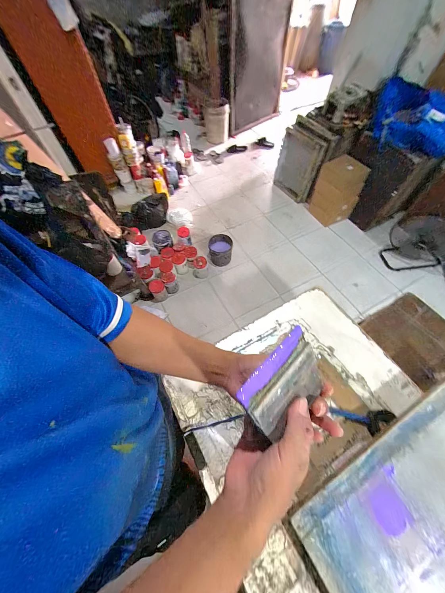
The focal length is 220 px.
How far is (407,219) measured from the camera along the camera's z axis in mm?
1769

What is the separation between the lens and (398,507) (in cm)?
47.3

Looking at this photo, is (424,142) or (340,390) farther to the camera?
(424,142)

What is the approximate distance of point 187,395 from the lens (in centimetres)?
62.9

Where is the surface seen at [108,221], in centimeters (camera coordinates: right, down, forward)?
(-79.3, -52.2, 153.9)

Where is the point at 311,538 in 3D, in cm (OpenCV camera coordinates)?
(17.2, 46.6, 42.4)

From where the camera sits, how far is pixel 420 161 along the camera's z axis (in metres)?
1.740

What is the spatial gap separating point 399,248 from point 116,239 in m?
2.263

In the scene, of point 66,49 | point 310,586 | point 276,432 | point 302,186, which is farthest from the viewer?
point 302,186

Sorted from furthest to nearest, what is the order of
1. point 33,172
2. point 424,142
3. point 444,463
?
1. point 424,142
2. point 33,172
3. point 444,463

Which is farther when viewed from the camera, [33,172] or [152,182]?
[152,182]

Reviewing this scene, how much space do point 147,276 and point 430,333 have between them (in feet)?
5.065

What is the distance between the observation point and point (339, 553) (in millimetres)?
442

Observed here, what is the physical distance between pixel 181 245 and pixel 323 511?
1605 millimetres

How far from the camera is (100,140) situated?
1889 mm

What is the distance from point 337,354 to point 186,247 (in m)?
1.338

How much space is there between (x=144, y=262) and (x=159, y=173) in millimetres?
1130

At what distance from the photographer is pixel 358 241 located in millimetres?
1982

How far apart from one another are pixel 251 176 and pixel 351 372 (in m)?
2.473

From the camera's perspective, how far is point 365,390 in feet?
1.980

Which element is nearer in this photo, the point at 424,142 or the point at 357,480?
the point at 357,480

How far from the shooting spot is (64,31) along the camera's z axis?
4.530ft

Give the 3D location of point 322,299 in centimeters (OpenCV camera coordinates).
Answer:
(33.8, 1.1, 74.8)
